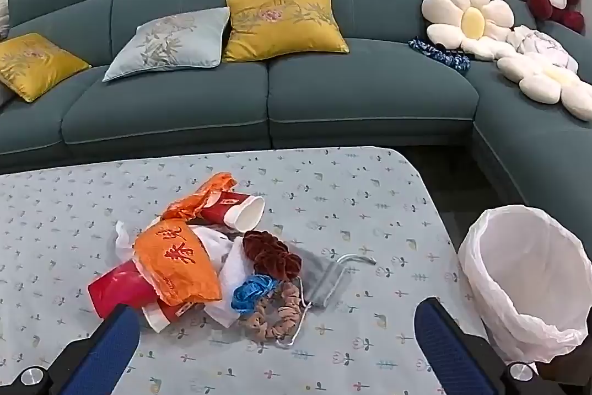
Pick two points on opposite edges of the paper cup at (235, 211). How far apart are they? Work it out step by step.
Physical size: about 8.1 cm
Edge pixels: (207, 206), (261, 216)
Apparent size = sqrt((261 - 207)^2 + (216 - 206)^2) = 55 px
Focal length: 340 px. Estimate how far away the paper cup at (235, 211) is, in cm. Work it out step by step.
Depth = focal length * physical size / apparent size = 340 * 8.1 / 55 = 50.1 cm
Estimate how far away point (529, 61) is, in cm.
92.1
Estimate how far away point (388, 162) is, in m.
0.596
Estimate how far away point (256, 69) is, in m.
1.053
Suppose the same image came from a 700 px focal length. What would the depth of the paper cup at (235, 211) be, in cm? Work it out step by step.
Depth = focal length * physical size / apparent size = 700 * 8.1 / 55 = 103.1 cm
